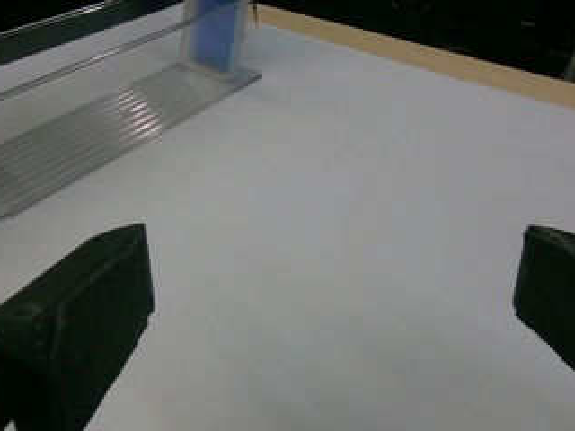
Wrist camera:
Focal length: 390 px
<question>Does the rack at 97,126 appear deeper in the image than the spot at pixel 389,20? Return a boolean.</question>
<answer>False</answer>
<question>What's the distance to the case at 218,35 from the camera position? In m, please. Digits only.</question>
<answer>0.35</answer>
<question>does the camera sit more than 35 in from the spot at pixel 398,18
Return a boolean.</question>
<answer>True</answer>
